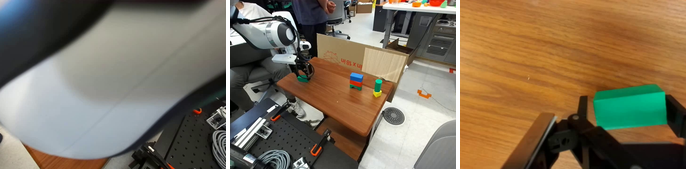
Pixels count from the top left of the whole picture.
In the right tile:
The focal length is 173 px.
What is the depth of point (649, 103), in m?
0.146
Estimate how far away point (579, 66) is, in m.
0.189
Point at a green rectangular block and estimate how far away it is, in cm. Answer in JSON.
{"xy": [630, 111], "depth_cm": 14.7}
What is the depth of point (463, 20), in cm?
19.0
